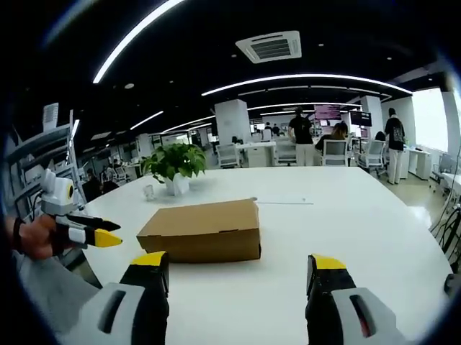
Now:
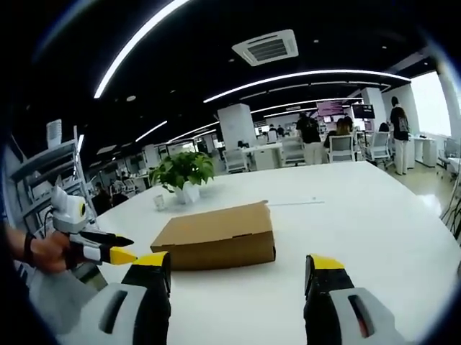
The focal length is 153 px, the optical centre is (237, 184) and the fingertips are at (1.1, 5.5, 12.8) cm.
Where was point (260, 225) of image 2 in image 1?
[248, 222]
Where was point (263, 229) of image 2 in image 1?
[250, 226]
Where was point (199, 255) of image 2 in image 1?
[185, 248]
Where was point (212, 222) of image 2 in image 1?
[200, 215]
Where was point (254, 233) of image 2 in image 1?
[241, 229]
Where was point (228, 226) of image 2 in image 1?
[216, 221]
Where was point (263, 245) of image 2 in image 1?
[249, 242]
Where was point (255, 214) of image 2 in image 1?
[243, 210]
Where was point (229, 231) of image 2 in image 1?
[216, 226]
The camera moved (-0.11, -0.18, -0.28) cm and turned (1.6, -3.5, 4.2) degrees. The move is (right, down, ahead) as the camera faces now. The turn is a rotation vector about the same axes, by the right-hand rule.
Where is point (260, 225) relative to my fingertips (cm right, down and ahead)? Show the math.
Same point in image 1: (248, 222)
Lens distortion: small
Corrected for the turn = (248, 222) rotated by (-1.6, 3.5, -4.2) degrees = (261, 226)
Disparity in x = 261 - 260 = 1 px, too small to triangulate
Depth ≈ 31.4 cm
Right of the camera ≈ 5.0 cm
Down from the camera ≈ 8.8 cm
Offset = (right, down, depth) - fingertips = (5.0, 8.8, 31.4) - (1.1, 5.5, 12.8) = (3.9, 3.3, 18.6) cm
Is that point where the fingertips would close? no
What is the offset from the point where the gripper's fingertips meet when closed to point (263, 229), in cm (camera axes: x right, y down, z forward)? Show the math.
Same point in image 1: (250, 226)
Lens distortion: small
Corrected for the turn = (250, 226) rotated by (-1.6, 3.5, -4.2) degrees = (263, 230)
Disparity in y = 230 - 229 = 1 px, too small to triangulate
Depth ≈ 29.4 cm
Right of the camera ≈ 5.4 cm
Down from the camera ≈ 9.2 cm
Offset = (right, down, depth) - fingertips = (5.4, 9.2, 29.4) - (1.1, 5.5, 12.8) = (4.3, 3.7, 16.6) cm
Is that point where the fingertips would close? no
